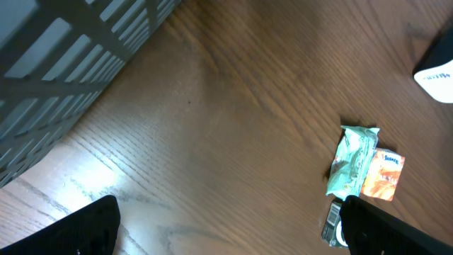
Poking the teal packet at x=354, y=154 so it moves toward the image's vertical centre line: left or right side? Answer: right
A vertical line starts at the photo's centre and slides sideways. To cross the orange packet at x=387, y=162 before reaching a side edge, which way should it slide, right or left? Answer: right
